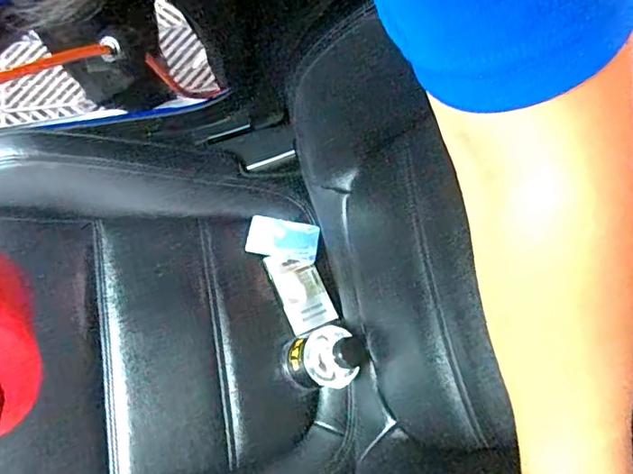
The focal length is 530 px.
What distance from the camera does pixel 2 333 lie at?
279mm

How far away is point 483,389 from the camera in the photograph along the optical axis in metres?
0.446

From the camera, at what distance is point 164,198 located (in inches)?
26.10

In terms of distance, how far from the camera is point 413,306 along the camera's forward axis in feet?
1.661

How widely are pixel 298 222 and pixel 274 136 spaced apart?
11.3 centimetres

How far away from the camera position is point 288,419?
61.2cm

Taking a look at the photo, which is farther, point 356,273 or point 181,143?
point 181,143

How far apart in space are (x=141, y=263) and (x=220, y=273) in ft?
0.305

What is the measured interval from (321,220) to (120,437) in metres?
0.324

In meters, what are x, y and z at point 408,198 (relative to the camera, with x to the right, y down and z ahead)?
(0.088, -0.036, 0.506)

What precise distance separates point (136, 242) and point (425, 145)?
0.361 meters

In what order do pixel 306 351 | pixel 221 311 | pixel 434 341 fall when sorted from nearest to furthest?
pixel 434 341 < pixel 306 351 < pixel 221 311

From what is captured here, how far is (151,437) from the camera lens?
1.880ft

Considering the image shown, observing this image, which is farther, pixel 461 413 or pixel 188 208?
pixel 188 208

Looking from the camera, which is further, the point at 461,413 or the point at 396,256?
the point at 396,256

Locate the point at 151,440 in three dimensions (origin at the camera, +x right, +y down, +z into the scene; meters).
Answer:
(-0.176, 0.218, 0.572)

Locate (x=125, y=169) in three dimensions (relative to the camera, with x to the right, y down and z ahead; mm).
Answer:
(-233, -82, 653)

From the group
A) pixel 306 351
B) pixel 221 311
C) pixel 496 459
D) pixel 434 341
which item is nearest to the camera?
pixel 496 459

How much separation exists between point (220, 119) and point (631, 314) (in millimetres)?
539

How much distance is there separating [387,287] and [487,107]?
0.354 m

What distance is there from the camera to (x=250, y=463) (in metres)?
0.583

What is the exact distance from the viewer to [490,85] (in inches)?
7.88

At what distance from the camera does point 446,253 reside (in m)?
0.471
